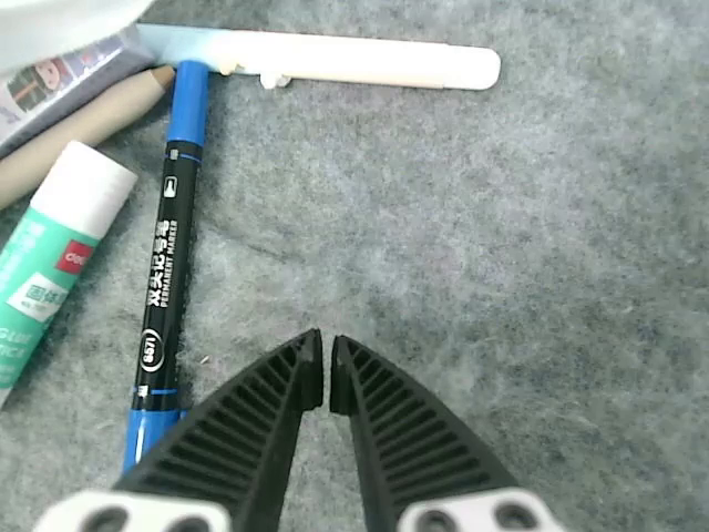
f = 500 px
The z-distance from the camera to the spot at (x=352, y=365) is 0.117 meters.
The camera sees the spot at (x=502, y=364) at a depth of 0.138 meters.
From the viewpoint of this photo, the spot at (x=221, y=325) is 0.146 meters away.
The distance between the lens and the spot at (x=650, y=488) is 0.130 meters.
